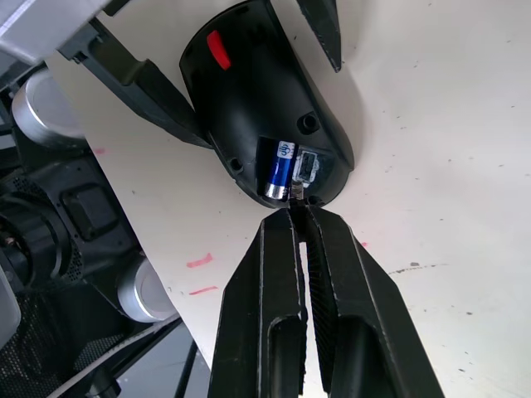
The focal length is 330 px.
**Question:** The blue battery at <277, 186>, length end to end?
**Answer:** approximately 2.9 cm

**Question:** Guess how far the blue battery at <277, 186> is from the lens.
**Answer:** approximately 15.9 cm

